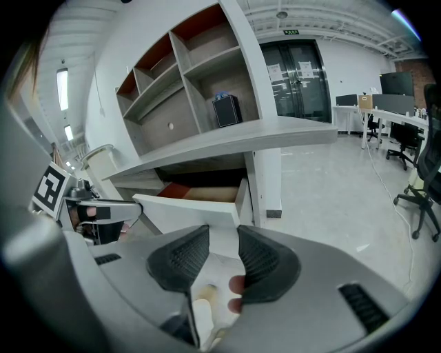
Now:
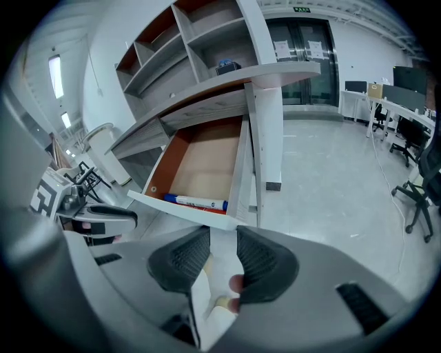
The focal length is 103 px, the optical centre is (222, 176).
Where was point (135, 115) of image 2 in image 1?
[134, 142]
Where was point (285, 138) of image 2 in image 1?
[282, 157]
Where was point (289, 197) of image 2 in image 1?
[290, 223]
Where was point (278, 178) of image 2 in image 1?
[278, 206]
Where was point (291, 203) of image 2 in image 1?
[293, 228]
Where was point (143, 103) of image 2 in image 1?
[142, 130]
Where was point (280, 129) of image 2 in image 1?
[278, 158]
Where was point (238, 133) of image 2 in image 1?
[235, 180]
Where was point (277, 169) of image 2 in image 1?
[277, 197]
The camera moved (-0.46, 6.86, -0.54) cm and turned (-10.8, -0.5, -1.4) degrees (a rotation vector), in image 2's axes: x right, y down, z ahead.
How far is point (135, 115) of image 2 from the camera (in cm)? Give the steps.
Match in image 1: (134, 142)
Lens distortion: too large to triangulate
Depth ≈ 57.5 cm
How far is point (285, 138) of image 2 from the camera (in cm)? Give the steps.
Match in image 1: (282, 157)
Lens distortion: too large to triangulate
Depth ≈ 141.5 cm
